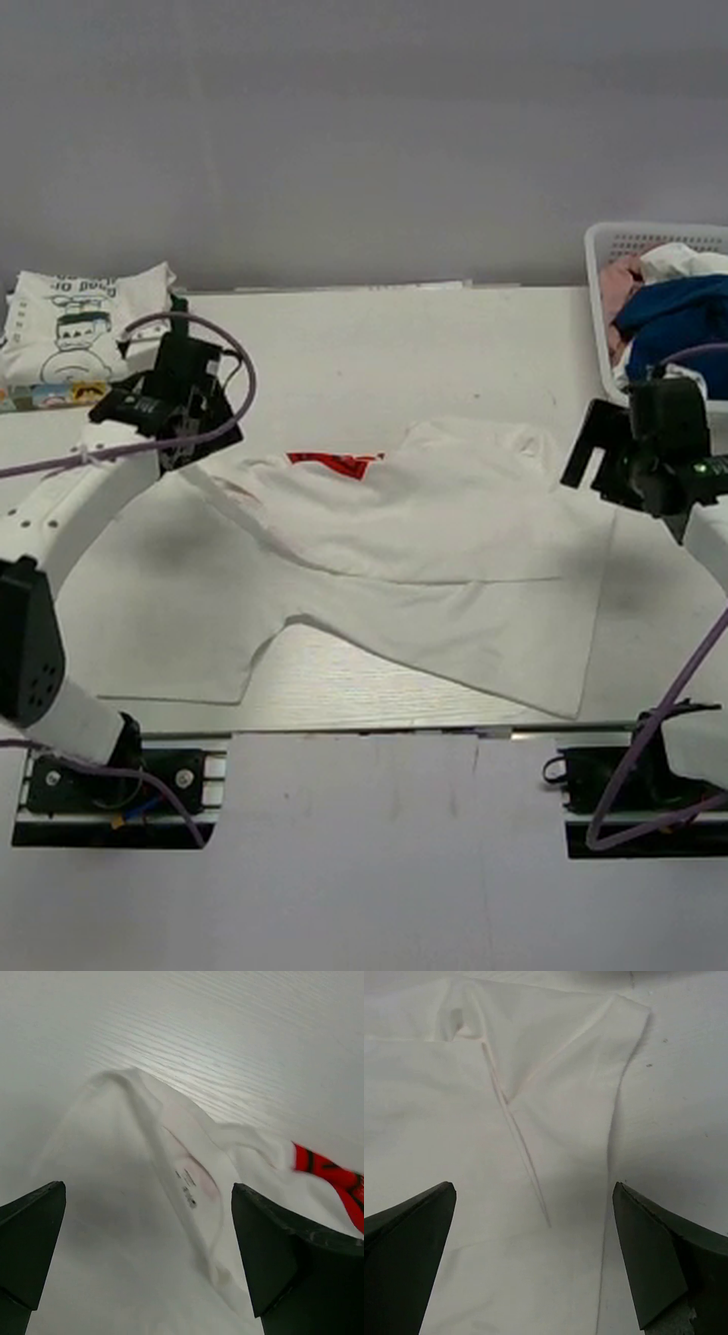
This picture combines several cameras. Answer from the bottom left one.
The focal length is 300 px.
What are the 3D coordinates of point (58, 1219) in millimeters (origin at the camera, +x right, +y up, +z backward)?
(-59, -32, -138)

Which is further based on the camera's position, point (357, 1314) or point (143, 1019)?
point (143, 1019)

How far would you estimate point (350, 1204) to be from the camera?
11.02 inches

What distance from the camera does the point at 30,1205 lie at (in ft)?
0.351

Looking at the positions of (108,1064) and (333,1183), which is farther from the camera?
(333,1183)

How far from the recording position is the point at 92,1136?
0.849ft

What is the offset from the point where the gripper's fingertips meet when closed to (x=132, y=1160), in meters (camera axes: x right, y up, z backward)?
(-0.027, 0.012, -0.117)

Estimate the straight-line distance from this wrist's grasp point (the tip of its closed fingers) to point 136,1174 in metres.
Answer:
0.122

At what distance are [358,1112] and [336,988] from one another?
0.110 m

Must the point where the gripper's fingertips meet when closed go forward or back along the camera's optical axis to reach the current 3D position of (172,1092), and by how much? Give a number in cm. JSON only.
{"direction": "forward", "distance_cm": 11.3}

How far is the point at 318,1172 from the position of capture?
281 millimetres

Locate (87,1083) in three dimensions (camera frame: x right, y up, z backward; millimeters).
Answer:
(-82, 61, -252)

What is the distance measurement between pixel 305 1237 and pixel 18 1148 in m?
0.248

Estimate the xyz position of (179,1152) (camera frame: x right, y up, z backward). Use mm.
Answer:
(-3, 1, -269)

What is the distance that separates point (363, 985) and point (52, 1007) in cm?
26.5

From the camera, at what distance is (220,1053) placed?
0.858 ft

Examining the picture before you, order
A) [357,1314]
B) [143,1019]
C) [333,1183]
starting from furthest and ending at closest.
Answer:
[333,1183] > [143,1019] > [357,1314]

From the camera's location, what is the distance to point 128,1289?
0.282 m

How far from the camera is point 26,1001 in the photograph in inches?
9.35

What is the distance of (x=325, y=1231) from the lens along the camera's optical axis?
8.9 centimetres

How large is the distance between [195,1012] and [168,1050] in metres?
0.039

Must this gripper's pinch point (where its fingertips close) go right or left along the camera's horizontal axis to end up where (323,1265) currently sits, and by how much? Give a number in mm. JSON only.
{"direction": "right", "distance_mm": 49}

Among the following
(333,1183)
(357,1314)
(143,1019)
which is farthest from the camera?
(333,1183)

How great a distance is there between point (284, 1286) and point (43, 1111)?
234mm

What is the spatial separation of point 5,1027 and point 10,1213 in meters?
0.211

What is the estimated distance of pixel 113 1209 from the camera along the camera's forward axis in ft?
0.885

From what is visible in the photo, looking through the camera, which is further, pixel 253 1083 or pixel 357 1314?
pixel 253 1083
